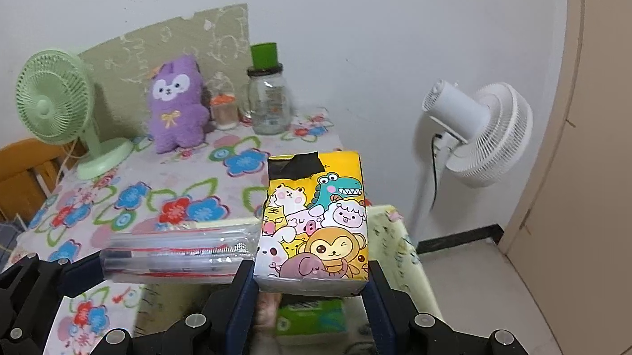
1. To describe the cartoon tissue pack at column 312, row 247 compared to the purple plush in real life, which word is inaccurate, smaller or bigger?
bigger
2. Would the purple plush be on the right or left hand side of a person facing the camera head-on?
right
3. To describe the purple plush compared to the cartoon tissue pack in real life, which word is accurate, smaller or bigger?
bigger
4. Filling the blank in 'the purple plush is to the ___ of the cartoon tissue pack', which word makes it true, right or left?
left
